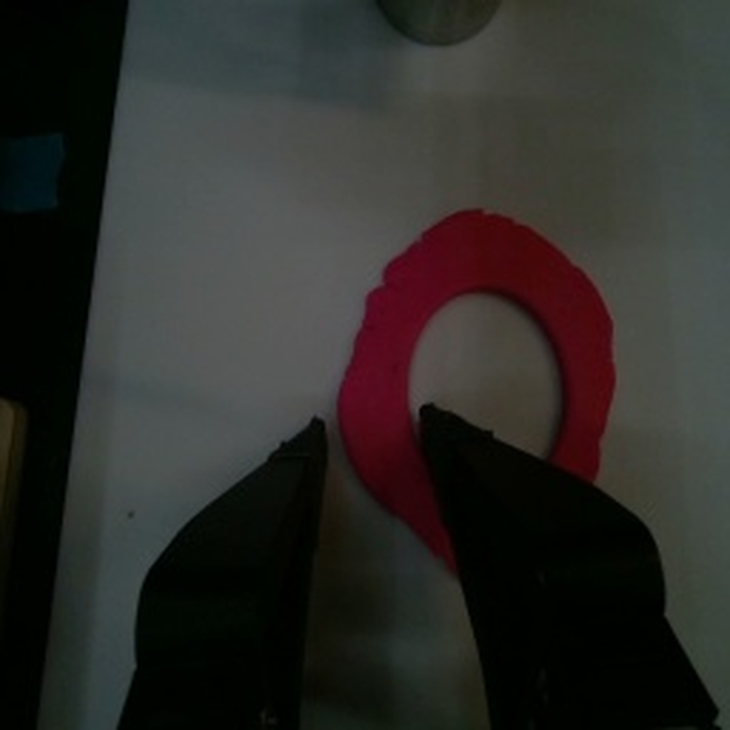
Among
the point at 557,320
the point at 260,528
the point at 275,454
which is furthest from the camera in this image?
the point at 557,320

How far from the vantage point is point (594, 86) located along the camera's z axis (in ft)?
0.589

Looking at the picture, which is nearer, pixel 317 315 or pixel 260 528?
pixel 260 528

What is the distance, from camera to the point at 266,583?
75 mm

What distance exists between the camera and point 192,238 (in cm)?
17.1

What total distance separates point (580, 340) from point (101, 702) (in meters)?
0.189

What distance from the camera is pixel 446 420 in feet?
0.436

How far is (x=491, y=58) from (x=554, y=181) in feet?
0.153

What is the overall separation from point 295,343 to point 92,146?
101mm

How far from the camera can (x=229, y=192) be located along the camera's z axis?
17.4 centimetres

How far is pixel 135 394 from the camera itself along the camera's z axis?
0.161 m

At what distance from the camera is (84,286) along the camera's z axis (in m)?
0.166

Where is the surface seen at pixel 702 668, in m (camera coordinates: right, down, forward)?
(0.113, 0.076, 0.147)

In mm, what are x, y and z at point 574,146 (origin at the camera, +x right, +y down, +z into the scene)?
(83, -66, 176)

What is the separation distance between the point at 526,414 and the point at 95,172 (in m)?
0.178

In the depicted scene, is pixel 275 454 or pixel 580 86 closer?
pixel 275 454

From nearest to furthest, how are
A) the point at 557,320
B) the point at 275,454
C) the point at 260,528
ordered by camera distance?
the point at 260,528 < the point at 275,454 < the point at 557,320

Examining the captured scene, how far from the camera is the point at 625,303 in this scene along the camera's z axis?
0.167 meters

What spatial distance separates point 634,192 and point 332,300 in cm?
12.3

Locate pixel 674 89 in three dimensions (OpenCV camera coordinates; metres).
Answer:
(0.126, -0.085, 0.180)

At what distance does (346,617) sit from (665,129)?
0.187m

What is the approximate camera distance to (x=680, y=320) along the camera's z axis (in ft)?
0.544

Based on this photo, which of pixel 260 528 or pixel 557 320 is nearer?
pixel 260 528
